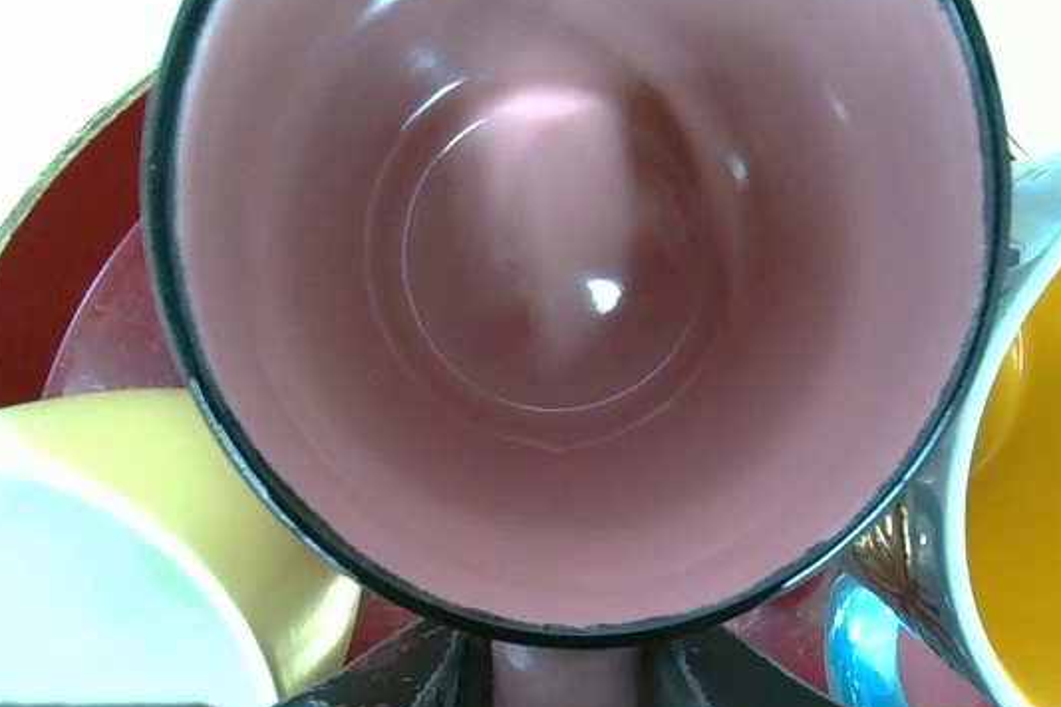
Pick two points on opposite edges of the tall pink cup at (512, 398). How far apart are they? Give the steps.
Physical span ≈ 8.1 cm
Endpoints: (197, 398), (954, 398)
Apparent span = 954 - 197 = 757 px
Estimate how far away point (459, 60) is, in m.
0.111
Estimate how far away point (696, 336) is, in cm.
13.2
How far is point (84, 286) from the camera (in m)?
0.180
